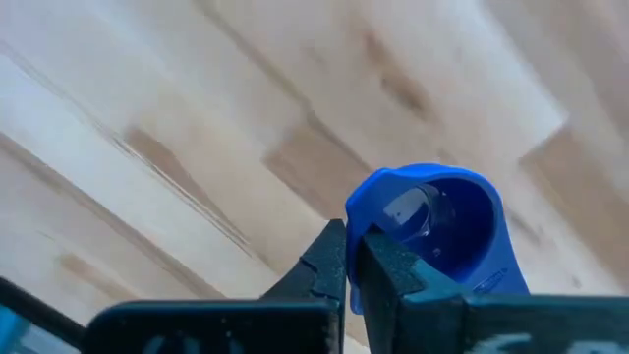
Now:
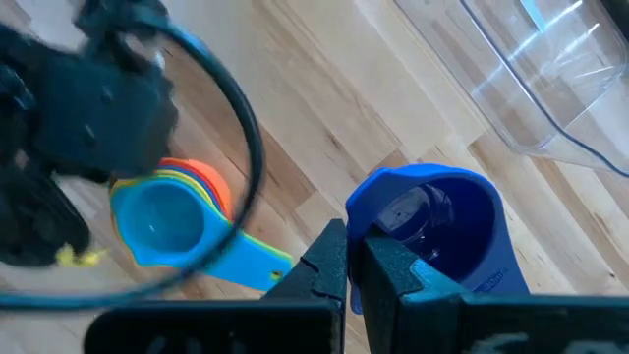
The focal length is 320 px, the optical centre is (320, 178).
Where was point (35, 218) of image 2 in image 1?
moved
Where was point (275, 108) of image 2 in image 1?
out of view
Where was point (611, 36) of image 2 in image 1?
out of view
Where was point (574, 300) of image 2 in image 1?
on the gripper
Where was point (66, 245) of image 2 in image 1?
moved
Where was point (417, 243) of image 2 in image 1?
moved
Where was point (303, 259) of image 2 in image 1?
on the gripper
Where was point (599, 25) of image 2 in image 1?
out of view
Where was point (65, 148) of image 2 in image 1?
moved
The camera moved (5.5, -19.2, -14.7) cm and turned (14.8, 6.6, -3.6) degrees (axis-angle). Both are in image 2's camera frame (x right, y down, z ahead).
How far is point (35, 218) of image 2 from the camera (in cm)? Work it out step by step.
In image 1: it moved, so can't triangulate
Depth ≈ 17.2 cm
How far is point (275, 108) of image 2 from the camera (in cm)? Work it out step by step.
In image 1: out of view, so can't triangulate
Depth ≈ 29.1 cm
